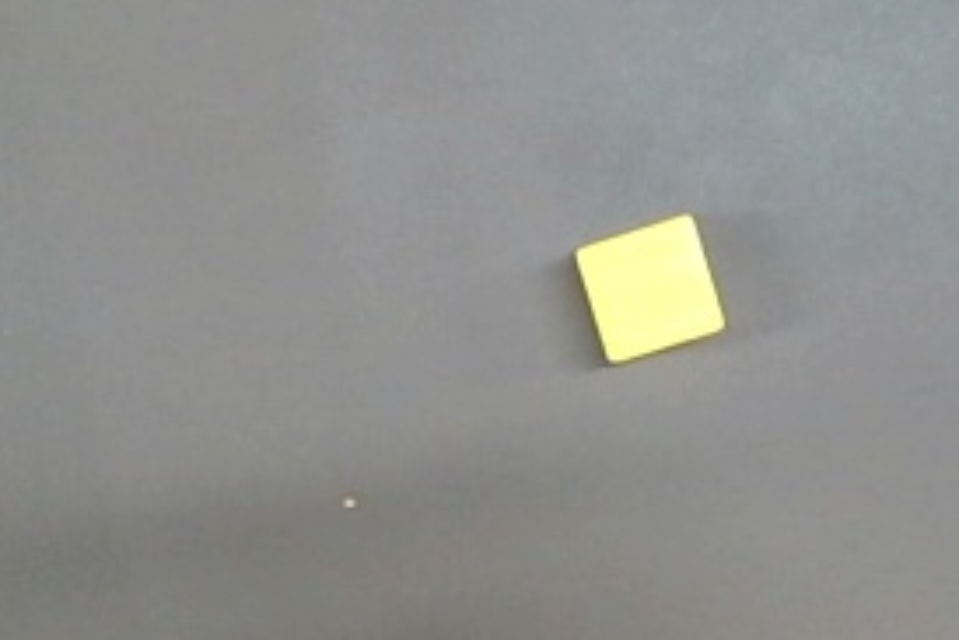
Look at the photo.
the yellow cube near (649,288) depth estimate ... 0.558 metres.
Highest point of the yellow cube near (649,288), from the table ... 0.037 metres.
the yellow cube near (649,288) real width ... 0.052 metres.
